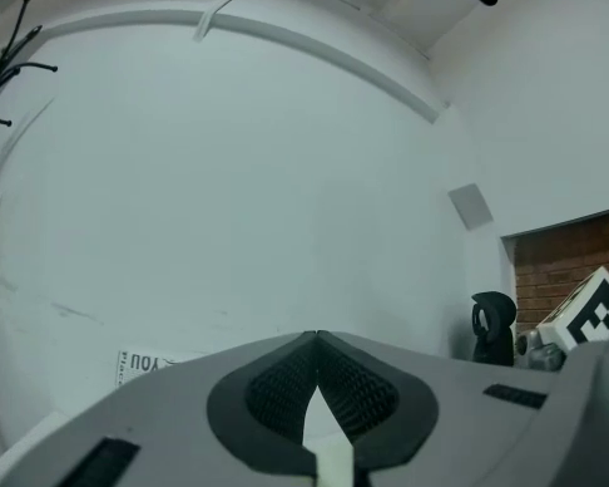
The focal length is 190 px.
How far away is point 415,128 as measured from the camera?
774 mm

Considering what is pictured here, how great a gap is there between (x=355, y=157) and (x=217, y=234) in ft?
1.572

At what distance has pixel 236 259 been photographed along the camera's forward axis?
1.319 ft

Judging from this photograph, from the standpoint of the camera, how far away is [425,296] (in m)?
0.591

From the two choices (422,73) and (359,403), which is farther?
(422,73)

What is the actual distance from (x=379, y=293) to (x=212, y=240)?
0.460 m

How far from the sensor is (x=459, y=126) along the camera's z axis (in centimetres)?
75.4

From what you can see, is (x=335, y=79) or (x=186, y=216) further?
(x=335, y=79)

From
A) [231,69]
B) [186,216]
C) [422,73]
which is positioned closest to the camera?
[186,216]

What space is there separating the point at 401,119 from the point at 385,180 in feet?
1.416

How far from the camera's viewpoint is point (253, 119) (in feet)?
1.548

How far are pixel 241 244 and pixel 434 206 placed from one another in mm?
764

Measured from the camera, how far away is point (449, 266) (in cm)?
67.4

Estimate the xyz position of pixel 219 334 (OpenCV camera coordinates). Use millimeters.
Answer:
(-178, 191, 362)

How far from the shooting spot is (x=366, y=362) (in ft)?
0.241

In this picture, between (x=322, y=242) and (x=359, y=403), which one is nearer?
(x=359, y=403)

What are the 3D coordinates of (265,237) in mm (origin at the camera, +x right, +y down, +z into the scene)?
(-91, -13, 432)

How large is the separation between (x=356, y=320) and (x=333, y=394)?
429mm

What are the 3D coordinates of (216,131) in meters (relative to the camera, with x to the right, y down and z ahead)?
(-0.235, -0.292, 0.429)

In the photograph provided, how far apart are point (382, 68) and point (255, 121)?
2.550 feet

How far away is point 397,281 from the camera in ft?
1.813

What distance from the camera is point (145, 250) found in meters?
0.336

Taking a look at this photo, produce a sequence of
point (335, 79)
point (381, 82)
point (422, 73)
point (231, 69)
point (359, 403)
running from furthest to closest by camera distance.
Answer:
point (422, 73), point (381, 82), point (335, 79), point (231, 69), point (359, 403)
